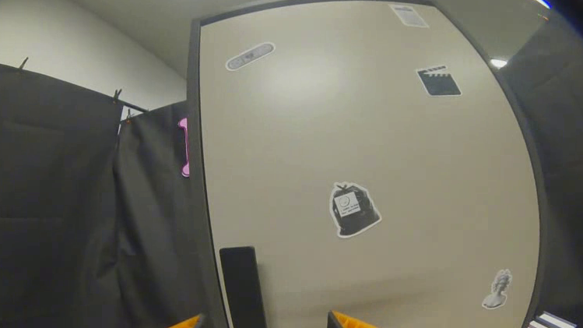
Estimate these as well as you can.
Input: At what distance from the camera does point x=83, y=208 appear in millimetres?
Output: 716mm.
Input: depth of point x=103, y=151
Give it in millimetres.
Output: 898mm.
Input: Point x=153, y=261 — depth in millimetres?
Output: 805mm.
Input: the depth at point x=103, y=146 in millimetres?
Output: 902mm.
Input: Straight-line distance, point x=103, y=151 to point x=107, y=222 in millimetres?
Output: 360mm.
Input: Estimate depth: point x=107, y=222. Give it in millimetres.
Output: 797mm.
